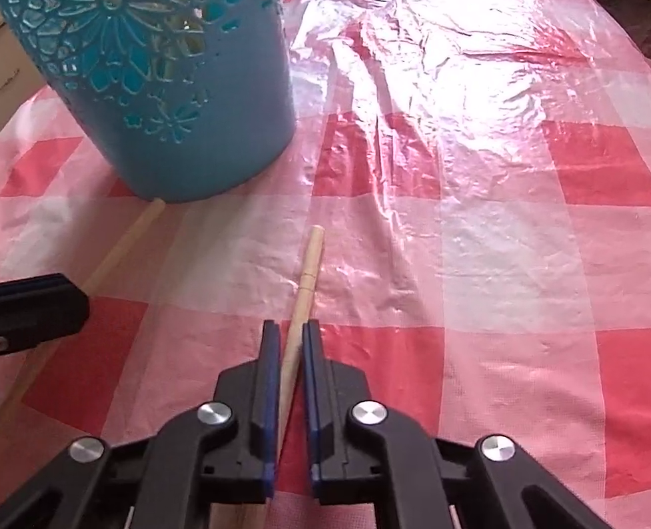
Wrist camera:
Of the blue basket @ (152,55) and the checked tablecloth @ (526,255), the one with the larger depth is the checked tablecloth.
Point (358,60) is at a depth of 8.9 inches.
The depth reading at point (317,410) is 3.3 inches.
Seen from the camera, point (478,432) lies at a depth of 4.2 inches.
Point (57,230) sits 7.1 inches from the camera.
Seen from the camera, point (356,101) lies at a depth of 8.0 inches.
